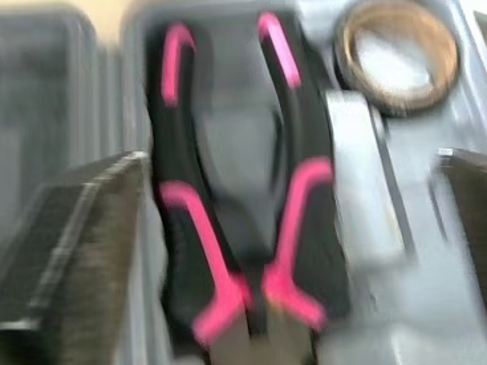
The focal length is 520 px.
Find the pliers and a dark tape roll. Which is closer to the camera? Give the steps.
Pliers: pixel (303, 282), depth ~ 13.1 cm
Dark tape roll: pixel (394, 17), depth ~ 17.8 cm
Comparison: 13.1 < 17.8
Closer to the camera: pliers
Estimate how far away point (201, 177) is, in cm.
15.1
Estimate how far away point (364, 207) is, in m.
0.151
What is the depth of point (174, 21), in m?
0.174
